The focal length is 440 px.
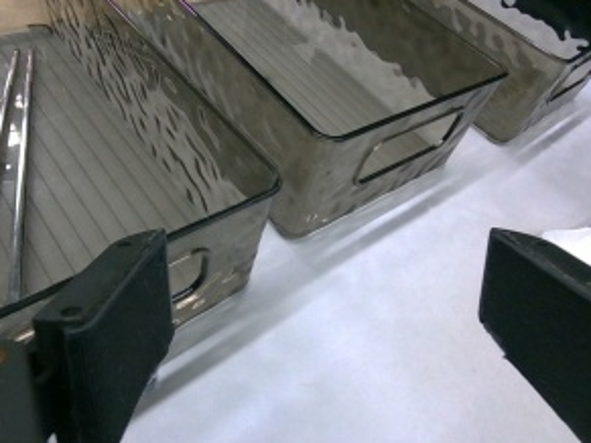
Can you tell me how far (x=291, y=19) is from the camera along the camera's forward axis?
39.4 centimetres

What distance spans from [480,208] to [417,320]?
0.109 meters

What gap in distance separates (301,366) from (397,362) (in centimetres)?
4.8

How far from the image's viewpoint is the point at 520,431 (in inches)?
8.11

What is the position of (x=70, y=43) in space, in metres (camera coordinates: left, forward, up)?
(0.154, 0.298, 0.121)

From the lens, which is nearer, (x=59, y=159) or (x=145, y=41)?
(x=145, y=41)

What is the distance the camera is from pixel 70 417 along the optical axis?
0.214ft

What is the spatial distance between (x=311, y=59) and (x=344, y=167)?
0.187m

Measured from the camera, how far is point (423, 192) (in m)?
0.297

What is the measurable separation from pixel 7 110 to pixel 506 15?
446mm

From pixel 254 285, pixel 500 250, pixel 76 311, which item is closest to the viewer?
pixel 76 311

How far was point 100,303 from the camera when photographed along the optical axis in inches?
2.67

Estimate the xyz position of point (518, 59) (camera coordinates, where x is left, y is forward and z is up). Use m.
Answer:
(-0.158, 0.312, 0.114)

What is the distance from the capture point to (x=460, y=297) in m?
0.248

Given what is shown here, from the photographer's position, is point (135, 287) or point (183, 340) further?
point (183, 340)

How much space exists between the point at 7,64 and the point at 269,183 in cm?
22.8

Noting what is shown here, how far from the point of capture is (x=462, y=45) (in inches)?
11.03

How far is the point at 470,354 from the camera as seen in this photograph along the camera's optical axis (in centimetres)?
22.6

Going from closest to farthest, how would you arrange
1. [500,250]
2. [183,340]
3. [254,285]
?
[500,250], [183,340], [254,285]

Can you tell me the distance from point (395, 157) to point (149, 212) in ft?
0.565

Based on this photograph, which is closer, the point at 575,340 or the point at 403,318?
the point at 575,340

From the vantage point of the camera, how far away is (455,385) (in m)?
0.214

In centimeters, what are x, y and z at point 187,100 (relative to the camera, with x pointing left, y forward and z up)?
(4.9, 19.9, 5.5)
